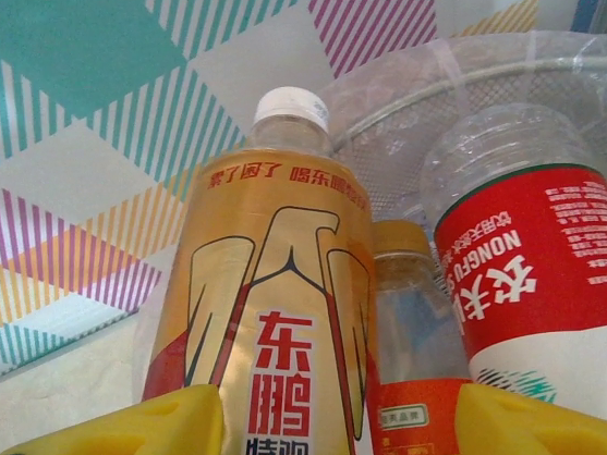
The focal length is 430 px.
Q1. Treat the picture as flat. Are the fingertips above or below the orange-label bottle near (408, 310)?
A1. Below

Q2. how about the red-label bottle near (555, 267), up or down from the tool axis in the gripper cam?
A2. Up

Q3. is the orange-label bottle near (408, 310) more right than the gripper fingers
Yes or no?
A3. Yes

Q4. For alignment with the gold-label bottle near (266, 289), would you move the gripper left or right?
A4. Left

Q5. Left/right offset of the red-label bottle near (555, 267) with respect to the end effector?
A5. 61 mm right

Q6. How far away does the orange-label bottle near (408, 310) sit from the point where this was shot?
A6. 157 mm

